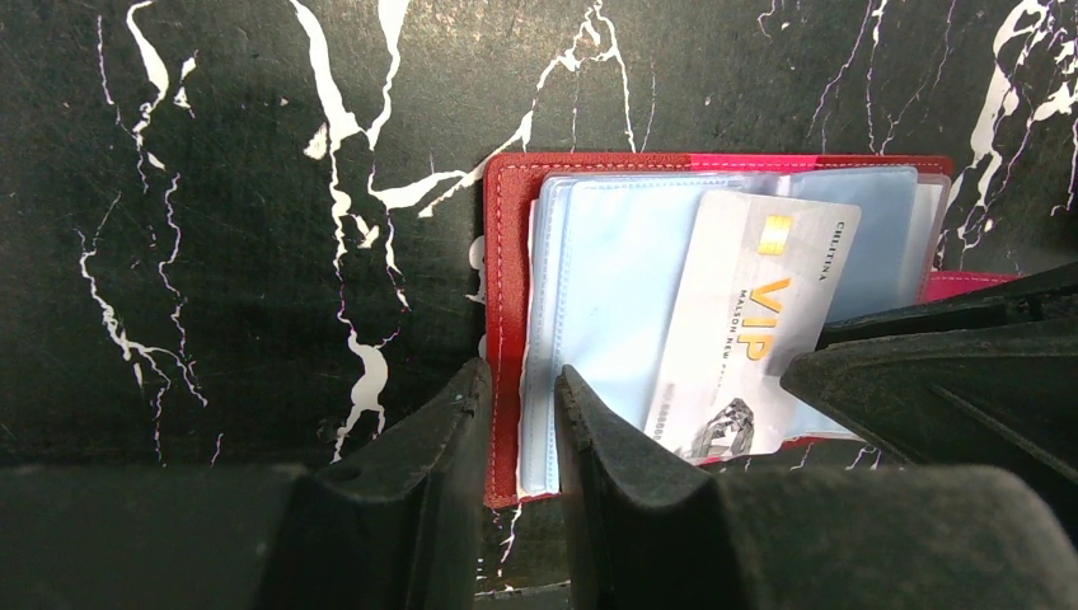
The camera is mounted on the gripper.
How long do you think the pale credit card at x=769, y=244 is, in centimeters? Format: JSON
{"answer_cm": 8.4}
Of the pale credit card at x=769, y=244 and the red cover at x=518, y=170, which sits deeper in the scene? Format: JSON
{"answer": "pale credit card"}
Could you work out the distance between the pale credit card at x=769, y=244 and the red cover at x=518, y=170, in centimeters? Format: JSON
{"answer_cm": 7.6}
